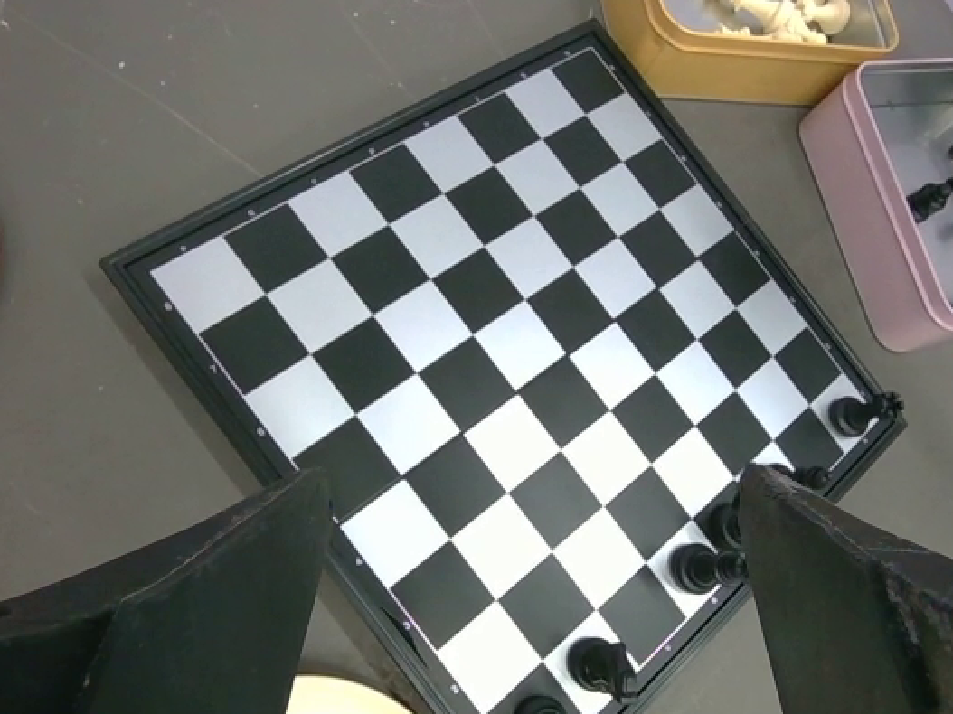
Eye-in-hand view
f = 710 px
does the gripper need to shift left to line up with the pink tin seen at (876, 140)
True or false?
false

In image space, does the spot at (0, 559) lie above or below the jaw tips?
below

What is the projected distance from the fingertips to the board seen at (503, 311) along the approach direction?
7.3 in

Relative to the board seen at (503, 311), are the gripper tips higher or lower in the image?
lower

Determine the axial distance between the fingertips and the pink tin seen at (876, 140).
12.5 in

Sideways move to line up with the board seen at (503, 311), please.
0.6 in to the left

